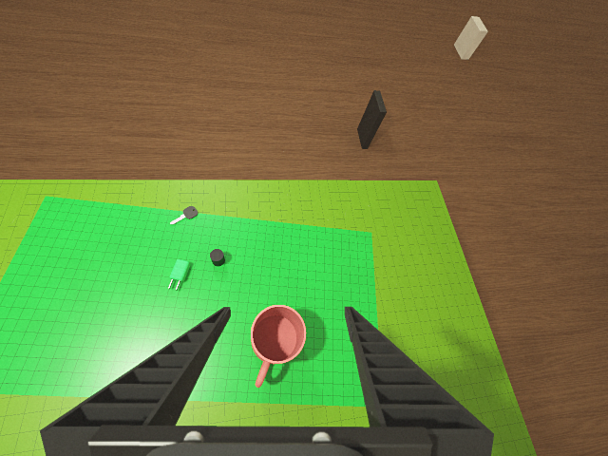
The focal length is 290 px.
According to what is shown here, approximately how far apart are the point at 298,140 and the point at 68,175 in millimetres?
1201

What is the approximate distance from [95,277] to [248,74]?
179.6cm

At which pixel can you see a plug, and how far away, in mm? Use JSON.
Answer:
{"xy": [180, 272], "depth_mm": 518}

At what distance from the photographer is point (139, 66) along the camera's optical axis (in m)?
1.792

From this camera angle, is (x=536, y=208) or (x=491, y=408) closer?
(x=491, y=408)

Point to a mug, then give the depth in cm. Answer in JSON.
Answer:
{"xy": [276, 337], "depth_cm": 50.9}

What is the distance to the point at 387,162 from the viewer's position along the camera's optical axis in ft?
5.802

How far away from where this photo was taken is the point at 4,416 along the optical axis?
1.343 ft

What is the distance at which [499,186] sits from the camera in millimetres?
1832

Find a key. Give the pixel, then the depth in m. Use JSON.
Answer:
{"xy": [186, 214], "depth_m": 0.584}

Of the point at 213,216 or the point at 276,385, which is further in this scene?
the point at 213,216

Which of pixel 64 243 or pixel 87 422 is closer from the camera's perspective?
pixel 87 422

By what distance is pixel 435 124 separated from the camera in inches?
78.49

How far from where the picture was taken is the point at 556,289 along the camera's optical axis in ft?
5.129

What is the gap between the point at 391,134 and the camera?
188.4 centimetres

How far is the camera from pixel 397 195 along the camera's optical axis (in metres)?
0.696

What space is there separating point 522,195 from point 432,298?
171.3cm

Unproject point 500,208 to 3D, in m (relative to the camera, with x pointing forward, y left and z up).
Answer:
(1.753, -1.202, 0.119)

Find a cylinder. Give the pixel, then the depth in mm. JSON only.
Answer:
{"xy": [217, 257], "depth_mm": 527}

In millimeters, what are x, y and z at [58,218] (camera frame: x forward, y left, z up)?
(542, 466, 17)

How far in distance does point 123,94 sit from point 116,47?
17.10 inches
